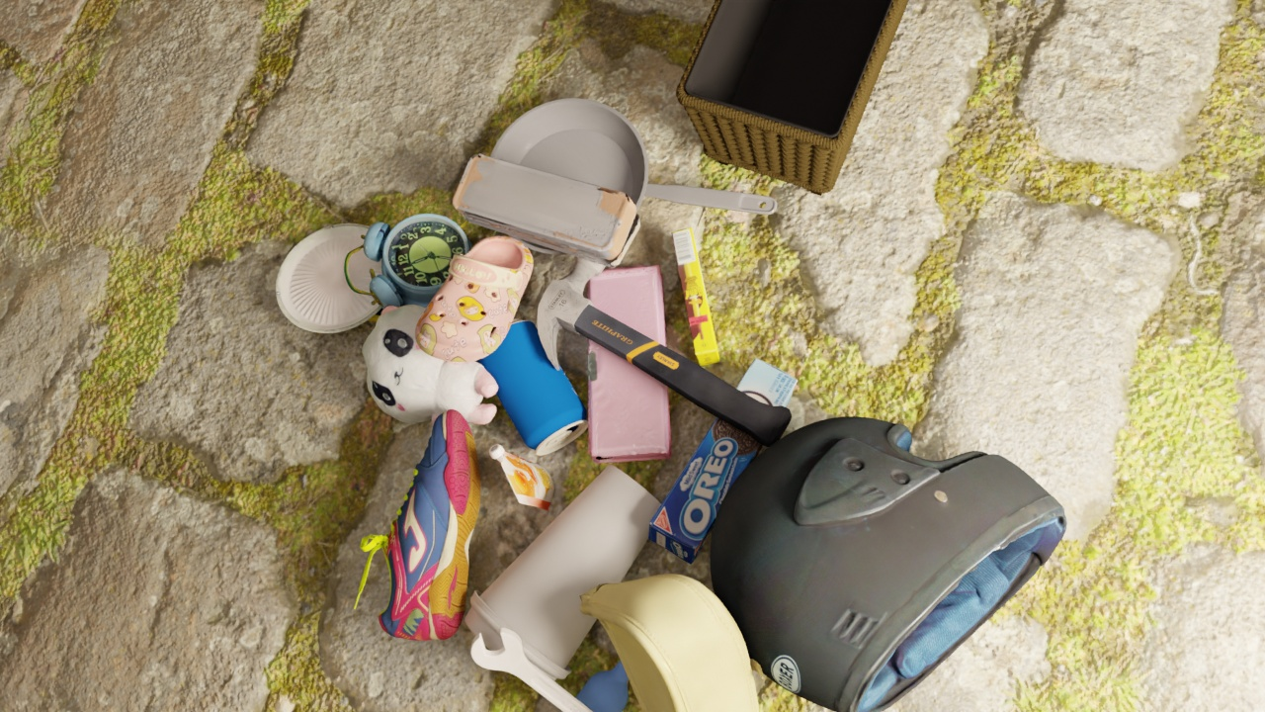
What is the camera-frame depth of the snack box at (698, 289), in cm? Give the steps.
Opposite edges: (681, 229), (709, 365)
Real size across the line of sight ≈ 15.8 cm
Size in the image = √((709 − 681)² + (365 − 229)²) = 139 px
Focal length ≈ 910 px
Depth = focal length × real size / size in the image = 910 × 15.8 / 139 = 103.4 cm
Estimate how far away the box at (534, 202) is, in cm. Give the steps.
Opposite edges: (457, 187), (630, 234)
Real size across the line of sight ≈ 20.5 cm
Size in the image = √((630 − 457)² + (234 − 187)²) = 179 px
Depth = focal length × real size / size in the image = 910 × 20.5 / 179 = 104.2 cm
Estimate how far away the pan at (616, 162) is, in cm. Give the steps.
Opposite edges: (509, 125), (776, 209)
Real size across the line of sight ≈ 33.5 cm
Size in the image = √((776 − 509)² + (209 − 125)²) = 280 px
Depth = focal length × real size / size in the image = 910 × 33.5 / 280 = 108.9 cm
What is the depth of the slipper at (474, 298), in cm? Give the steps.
Opposite edges: (512, 238), (444, 360)
Real size across the line of sight ≈ 15.4 cm
Size in the image = √((512 − 444)² + (360 − 238)²) = 140 px
Depth = focal length × real size / size in the image = 910 × 15.4 / 140 = 100.1 cm
